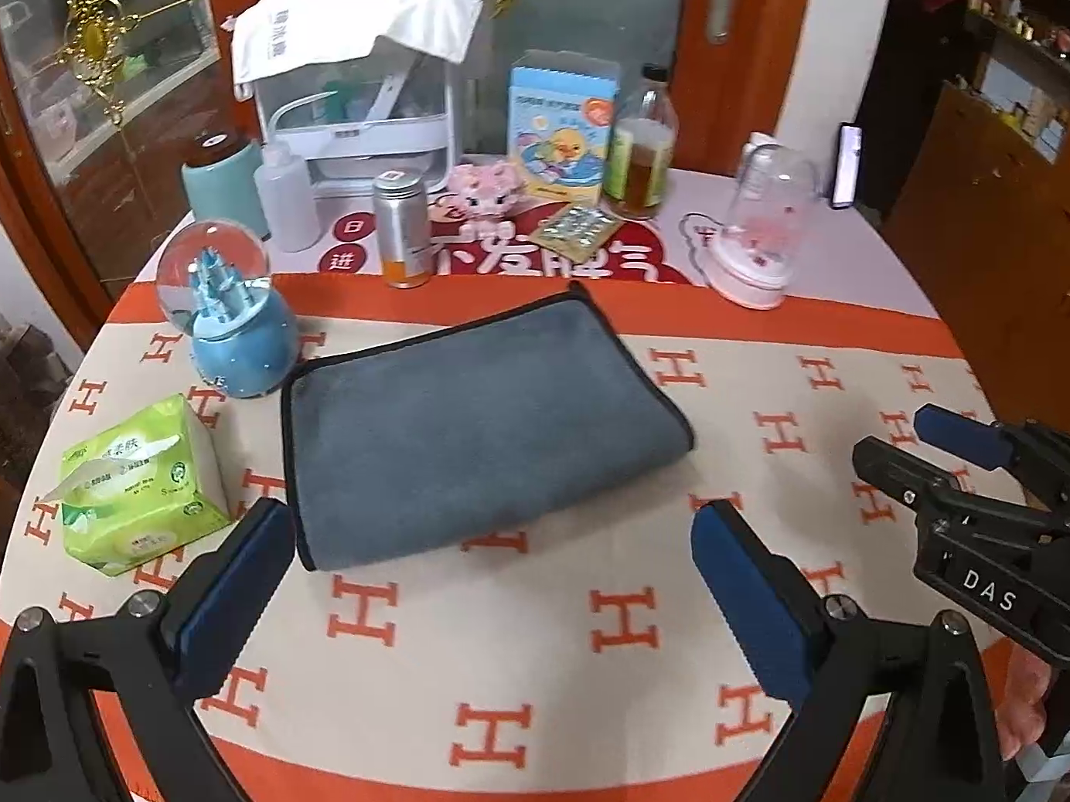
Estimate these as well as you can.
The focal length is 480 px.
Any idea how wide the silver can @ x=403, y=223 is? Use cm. Something like 5.2 centimetres.
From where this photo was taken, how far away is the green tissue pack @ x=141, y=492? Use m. Depth: 0.262 metres.
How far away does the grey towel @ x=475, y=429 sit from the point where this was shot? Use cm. Somewhere near 35.9 centimetres.
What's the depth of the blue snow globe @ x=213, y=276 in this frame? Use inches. The depth is 12.9 inches.
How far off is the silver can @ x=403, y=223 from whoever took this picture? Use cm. 42.5 centimetres.
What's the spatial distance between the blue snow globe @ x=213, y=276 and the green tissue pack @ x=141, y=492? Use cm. ~17.5 centimetres
